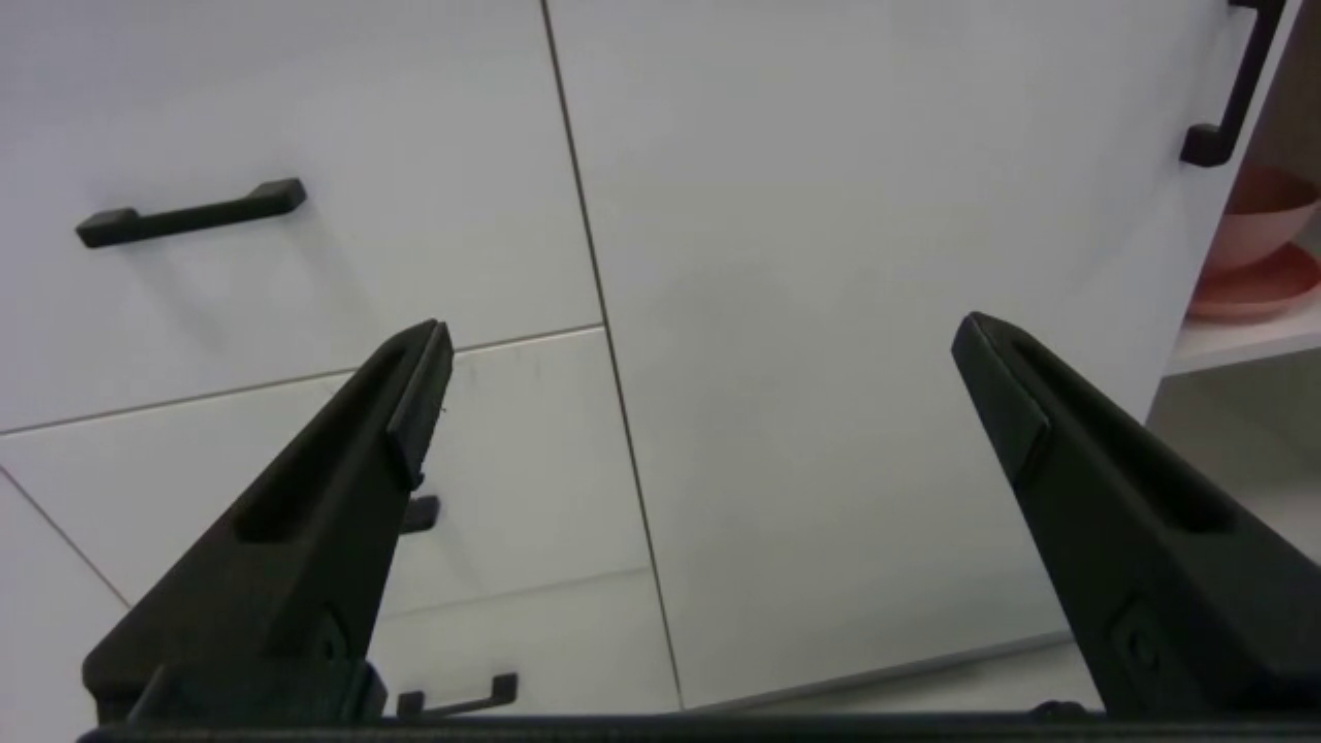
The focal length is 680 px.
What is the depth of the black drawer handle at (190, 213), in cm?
31.2
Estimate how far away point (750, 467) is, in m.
0.486
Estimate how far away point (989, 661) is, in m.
0.760
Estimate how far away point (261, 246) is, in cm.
35.6
